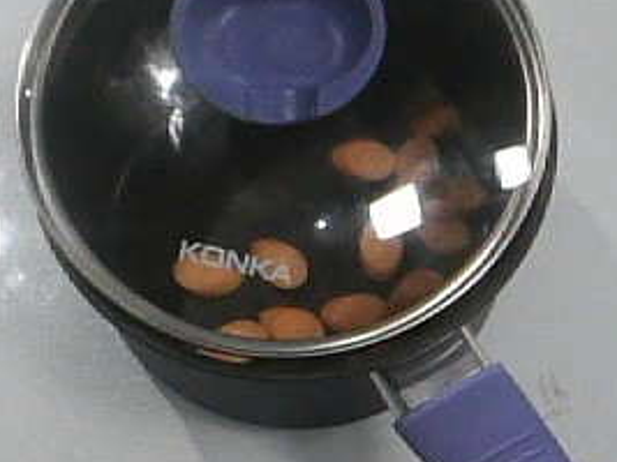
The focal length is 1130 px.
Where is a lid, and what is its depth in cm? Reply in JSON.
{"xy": [285, 100], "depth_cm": 31.9}
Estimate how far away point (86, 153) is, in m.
0.367
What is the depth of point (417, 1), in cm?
38.7
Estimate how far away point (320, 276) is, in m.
0.352
